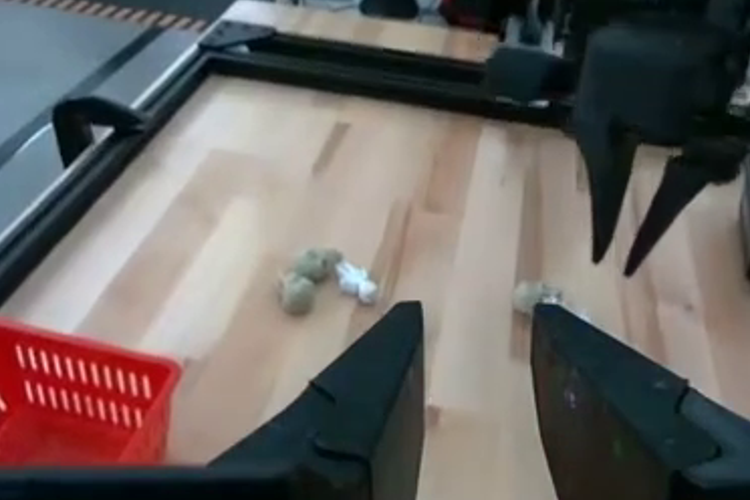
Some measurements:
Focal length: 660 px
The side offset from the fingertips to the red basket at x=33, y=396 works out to 0.216 meters left.
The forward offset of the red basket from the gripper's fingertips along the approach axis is 0.193 meters.
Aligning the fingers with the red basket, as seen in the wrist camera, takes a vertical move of 0.151 meters down.
